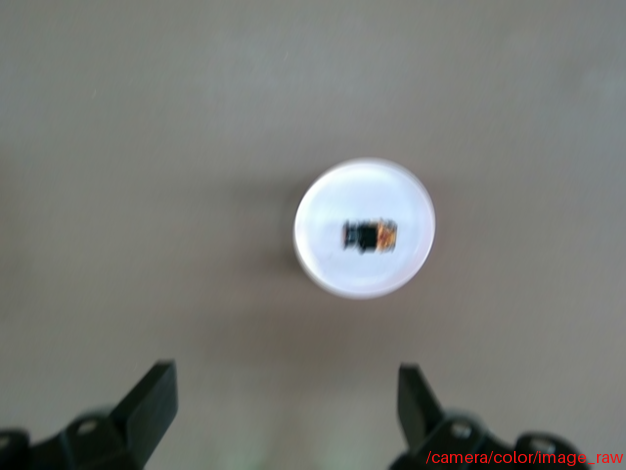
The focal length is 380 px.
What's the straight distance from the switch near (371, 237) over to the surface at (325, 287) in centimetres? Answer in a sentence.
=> The distance separating the switch near (371, 237) and the surface at (325, 287) is roughly 10.4 centimeters.
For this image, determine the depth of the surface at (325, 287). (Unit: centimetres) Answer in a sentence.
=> As far as I can tell, the surface at (325, 287) is 53.7 centimeters from the camera.
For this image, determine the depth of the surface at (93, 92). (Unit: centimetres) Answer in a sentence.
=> The camera sees the surface at (93, 92) at a depth of 46.3 centimeters.
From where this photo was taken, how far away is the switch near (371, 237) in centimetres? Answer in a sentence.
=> The camera sees the switch near (371, 237) at a depth of 48.8 centimeters.
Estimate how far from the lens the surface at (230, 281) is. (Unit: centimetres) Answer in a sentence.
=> The camera's distance to the surface at (230, 281) comes out to 53.2 centimeters.
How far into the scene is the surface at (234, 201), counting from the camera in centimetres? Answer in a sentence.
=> From the lens, the surface at (234, 201) is about 50.2 centimeters away.
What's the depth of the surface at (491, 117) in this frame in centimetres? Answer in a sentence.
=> Seen from the camera, the surface at (491, 117) lies at a depth of 48.0 centimeters.
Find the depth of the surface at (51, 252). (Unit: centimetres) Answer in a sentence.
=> The camera is separated from the surface at (51, 252) by 51.5 centimeters.
